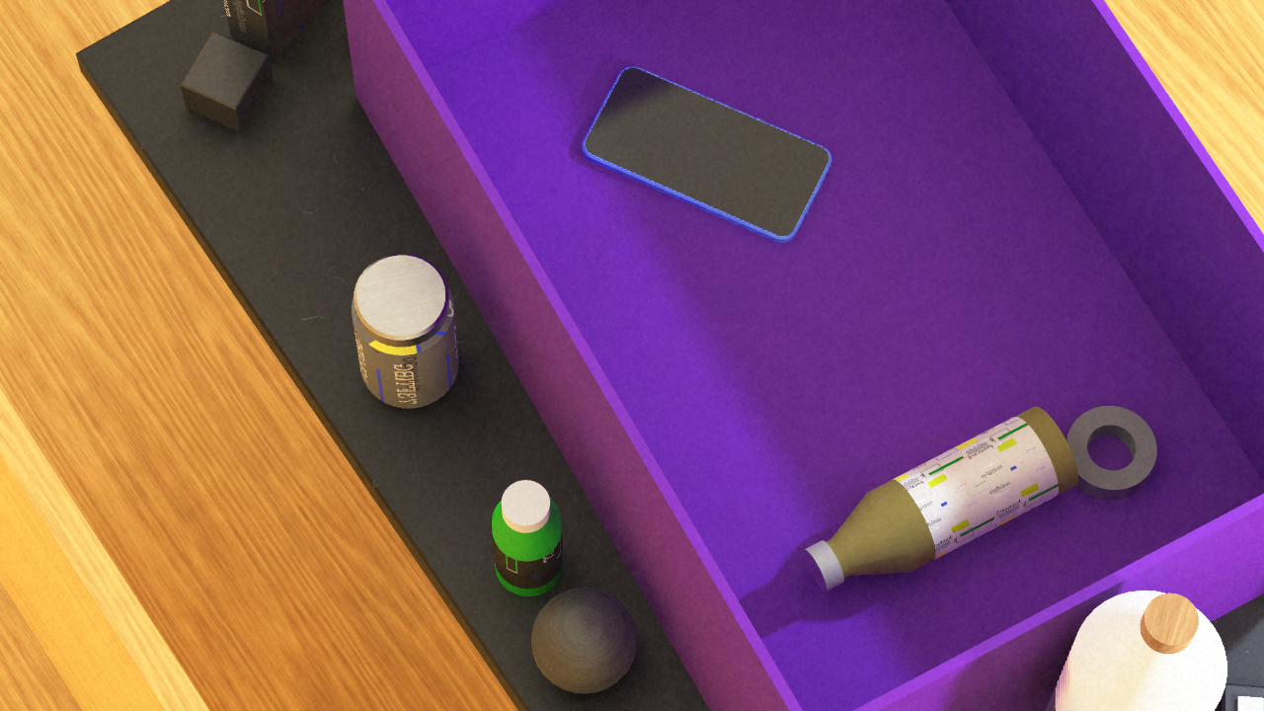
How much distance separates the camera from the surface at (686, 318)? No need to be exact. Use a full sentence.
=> The surface at (686, 318) is at a depth of 2.2m.
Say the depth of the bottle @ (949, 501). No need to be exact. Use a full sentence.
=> The z-distance from the camera to the bottle @ (949, 501) is 2.1m.
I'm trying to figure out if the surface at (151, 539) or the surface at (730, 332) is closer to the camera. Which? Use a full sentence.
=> Comparing the surface at (151, 539) with the surface at (730, 332), the nearer to the camera is the surface at (730, 332).
